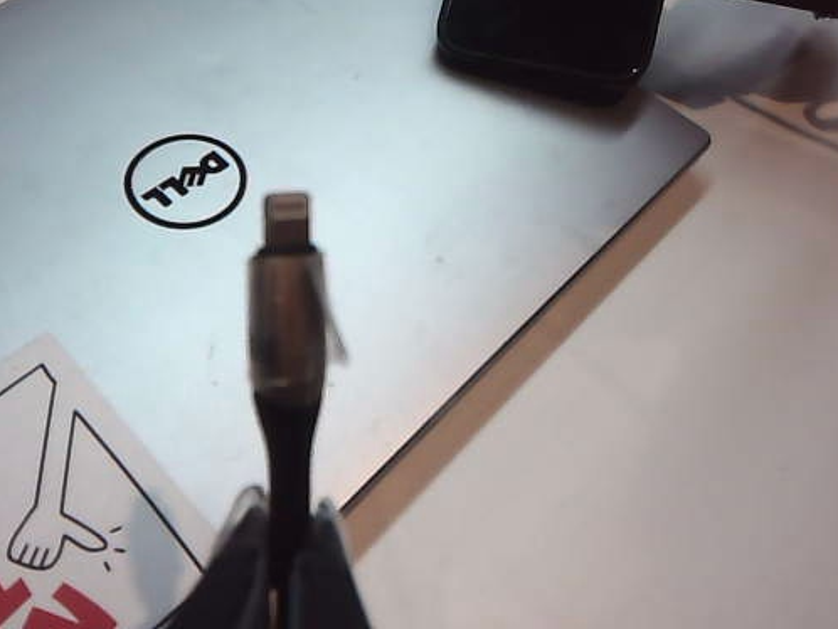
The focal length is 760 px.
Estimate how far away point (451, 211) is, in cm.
26.0
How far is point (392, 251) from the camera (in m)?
0.25
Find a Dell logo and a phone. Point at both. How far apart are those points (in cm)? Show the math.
Dell logo: at (185, 182), depth ≈ 25.7 cm
Phone: at (544, 2), depth ≈ 29.8 cm
Gap in the image plane ≈ 14.9 cm
Depth gap = 29.8 − 25.7 = 4.1 cm
Straight-line distance = √(gap in the image plane² + depth gap²) = √(14.9² + 4.1²) = 15.5 cm
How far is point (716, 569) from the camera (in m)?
0.22
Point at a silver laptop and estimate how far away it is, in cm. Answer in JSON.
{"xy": [54, 167], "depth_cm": 25.6}
